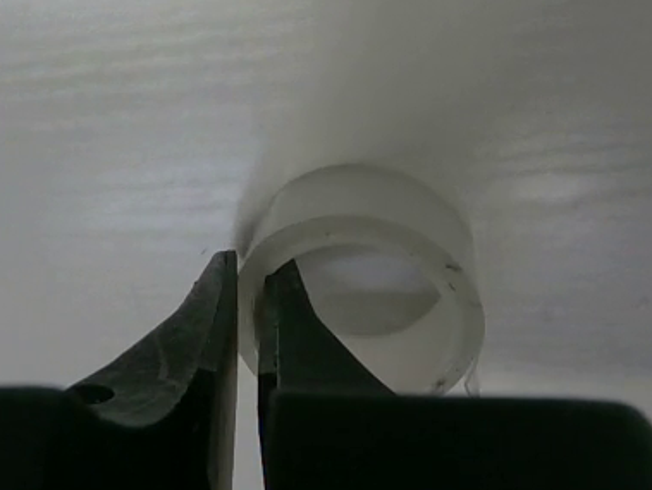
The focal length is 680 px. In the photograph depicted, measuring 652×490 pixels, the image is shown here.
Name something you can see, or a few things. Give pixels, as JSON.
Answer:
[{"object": "translucent tape ring", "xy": [405, 224]}]

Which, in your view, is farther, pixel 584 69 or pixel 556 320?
pixel 556 320

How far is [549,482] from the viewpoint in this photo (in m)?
0.033

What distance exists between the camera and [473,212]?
13.9 cm

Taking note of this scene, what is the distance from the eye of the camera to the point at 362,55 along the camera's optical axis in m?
0.123

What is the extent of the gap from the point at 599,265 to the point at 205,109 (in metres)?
0.086

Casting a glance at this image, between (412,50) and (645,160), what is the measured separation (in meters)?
0.048

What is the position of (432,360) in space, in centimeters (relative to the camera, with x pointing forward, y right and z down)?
(15.0, 2.3, 2.4)

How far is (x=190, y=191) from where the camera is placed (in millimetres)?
146

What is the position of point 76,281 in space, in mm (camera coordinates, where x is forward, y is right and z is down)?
(167, -63, 9)

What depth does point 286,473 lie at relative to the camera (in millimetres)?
33

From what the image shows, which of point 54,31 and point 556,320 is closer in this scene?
point 54,31

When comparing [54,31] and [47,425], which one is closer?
[47,425]

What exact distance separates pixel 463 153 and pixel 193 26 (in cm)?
5.7

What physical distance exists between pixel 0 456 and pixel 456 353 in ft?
0.395

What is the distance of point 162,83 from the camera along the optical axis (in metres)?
0.132

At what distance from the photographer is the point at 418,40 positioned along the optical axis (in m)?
0.120

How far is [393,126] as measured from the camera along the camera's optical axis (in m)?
0.130
